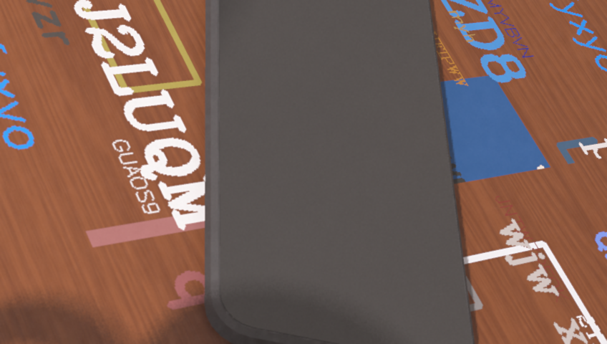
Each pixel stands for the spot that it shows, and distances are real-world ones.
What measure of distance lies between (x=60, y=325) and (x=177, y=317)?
32 millimetres

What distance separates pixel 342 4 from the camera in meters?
0.480

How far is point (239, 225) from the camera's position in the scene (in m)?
0.407

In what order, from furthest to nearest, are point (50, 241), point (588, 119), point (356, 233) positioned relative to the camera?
point (588, 119) → point (356, 233) → point (50, 241)

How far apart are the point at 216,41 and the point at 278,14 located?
1.06 inches

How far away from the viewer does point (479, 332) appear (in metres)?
0.428

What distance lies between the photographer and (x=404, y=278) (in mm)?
418

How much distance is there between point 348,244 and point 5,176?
0.096 m

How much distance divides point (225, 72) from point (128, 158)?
43 mm

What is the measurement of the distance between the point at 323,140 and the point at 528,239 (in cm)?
7.2

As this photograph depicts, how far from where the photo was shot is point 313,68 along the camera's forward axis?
456mm

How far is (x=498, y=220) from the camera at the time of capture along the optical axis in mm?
460

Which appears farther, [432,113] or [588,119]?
[588,119]

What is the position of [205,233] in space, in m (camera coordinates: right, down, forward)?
(-0.027, 0.017, 0.409)

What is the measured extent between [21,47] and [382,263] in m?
0.119

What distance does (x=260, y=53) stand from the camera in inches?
17.77

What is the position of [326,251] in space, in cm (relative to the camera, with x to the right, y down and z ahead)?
(0.6, 2.2, 41.3)

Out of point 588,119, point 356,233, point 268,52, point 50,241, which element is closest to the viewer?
point 50,241

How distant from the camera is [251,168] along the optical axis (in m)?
0.421

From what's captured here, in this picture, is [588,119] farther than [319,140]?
Yes

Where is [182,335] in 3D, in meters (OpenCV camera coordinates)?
(-0.031, 0.042, 0.388)

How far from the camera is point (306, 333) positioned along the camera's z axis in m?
0.393
